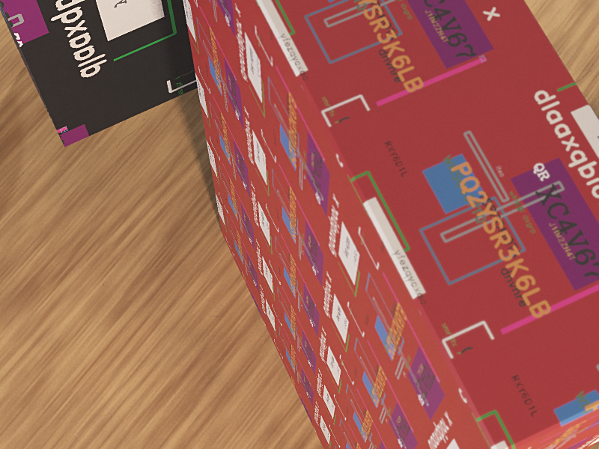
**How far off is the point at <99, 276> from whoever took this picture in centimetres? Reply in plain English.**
Relative to the camera, the point at <99, 276> sits at a depth of 55.9 centimeters.

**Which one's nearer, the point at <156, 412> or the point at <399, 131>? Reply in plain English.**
Between the point at <156, 412> and the point at <399, 131>, the lens is nearest to the point at <399, 131>.

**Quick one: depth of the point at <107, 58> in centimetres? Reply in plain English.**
The distance from the camera to the point at <107, 58> is 53.0 centimeters.

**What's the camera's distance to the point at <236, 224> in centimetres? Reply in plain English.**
From the lens, the point at <236, 224> is about 48.6 centimeters away.

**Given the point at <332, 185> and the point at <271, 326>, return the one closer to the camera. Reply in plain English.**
Comparing the point at <332, 185> with the point at <271, 326>, the nearer to the camera is the point at <332, 185>.

